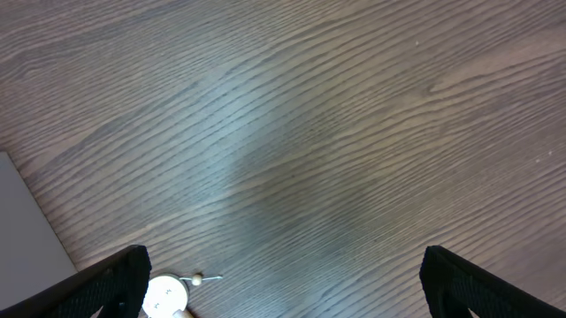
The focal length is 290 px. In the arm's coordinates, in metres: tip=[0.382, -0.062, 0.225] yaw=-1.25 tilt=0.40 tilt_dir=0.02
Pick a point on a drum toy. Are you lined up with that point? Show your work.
Drum toy: pixel (164, 296)
Spot straight below the gripper: (255, 178)
Offset right in the picture ≈ -0.101 m
Offset up in the picture ≈ -0.130 m
Picture right, in the arm's axes = (cos(yaw), sin(yaw)) = (cos(-1.25), sin(-1.25)) = (0.315, -0.949)
Picture up, in the arm's axes = (-sin(yaw), cos(yaw)) = (0.949, 0.315)
Move = offset right * picture right + offset up * picture up = -0.101 * (0.315, -0.949) + (-0.130) * (0.949, 0.315) = (-0.155, 0.055) m
New position = tip + move = (0.382, -0.062) + (-0.155, 0.055) = (0.227, -0.007) m
Distance to move = sqrt((-0.155)^2 + 0.055^2) = 0.164 m
Lined up (within 0.02 m)? 0.164 >= 0.02, so no
